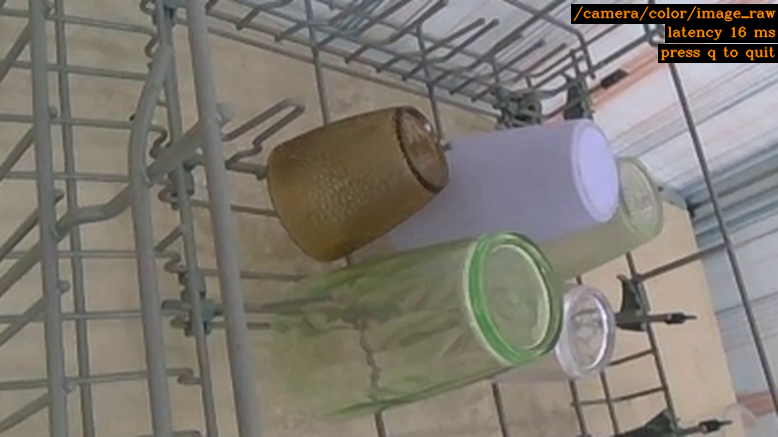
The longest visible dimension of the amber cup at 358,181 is 9.6 centimeters.
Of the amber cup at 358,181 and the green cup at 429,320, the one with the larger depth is the amber cup.
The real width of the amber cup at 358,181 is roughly 6.6 centimeters.
